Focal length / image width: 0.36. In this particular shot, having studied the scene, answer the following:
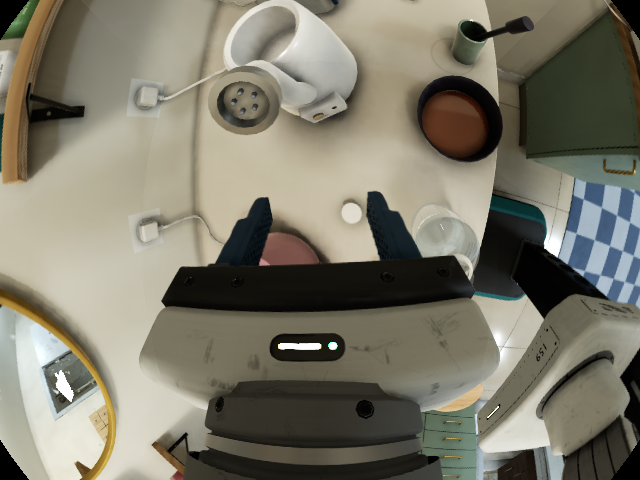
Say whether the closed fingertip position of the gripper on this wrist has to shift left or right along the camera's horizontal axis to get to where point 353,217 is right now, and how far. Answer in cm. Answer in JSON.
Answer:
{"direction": "right", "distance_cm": 5.2}

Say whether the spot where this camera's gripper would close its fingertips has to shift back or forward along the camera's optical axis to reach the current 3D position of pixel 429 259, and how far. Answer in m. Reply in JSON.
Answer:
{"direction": "back", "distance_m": 0.086}

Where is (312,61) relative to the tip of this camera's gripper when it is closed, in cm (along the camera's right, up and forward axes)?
(-0.7, 16.3, 2.6)

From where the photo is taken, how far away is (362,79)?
0.285 m

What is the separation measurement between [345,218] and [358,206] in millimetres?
28

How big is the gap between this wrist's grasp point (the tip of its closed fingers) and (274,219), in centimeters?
26.4

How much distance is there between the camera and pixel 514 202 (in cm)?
67.7

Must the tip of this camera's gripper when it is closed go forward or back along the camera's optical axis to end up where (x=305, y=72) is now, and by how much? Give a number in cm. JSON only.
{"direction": "forward", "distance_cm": 3.5}

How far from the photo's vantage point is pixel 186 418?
48.8 cm

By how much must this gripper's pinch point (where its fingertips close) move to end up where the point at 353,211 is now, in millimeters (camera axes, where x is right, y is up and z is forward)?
(51, 18, 175)

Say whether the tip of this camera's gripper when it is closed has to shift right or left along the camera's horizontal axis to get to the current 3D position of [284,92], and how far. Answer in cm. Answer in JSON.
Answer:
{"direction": "left", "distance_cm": 2.9}

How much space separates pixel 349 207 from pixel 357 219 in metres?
0.022

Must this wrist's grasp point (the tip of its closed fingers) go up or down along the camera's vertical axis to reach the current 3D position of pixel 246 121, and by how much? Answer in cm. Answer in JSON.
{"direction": "up", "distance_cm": 5.9}

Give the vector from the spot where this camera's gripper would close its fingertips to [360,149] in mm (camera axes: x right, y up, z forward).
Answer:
(62, 112, 159)

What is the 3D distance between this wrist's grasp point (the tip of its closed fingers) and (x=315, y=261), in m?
0.220

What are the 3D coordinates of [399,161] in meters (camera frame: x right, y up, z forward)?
(0.116, 0.115, 0.305)

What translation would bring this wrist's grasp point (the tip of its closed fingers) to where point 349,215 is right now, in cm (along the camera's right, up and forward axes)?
(4.6, 1.2, 17.9)

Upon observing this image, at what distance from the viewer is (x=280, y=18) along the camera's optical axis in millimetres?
184

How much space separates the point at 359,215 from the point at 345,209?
0.076 feet

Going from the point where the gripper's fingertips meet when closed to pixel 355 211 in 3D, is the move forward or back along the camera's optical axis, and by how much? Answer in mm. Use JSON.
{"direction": "forward", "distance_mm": 174}
